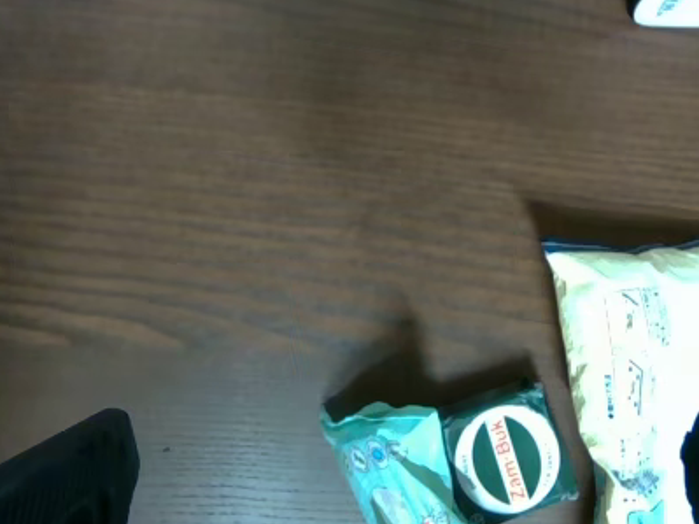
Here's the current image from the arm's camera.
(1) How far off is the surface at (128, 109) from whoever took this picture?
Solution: 12.8 inches
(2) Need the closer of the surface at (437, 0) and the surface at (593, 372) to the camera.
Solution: the surface at (593, 372)
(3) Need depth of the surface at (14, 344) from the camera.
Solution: 12.5 inches
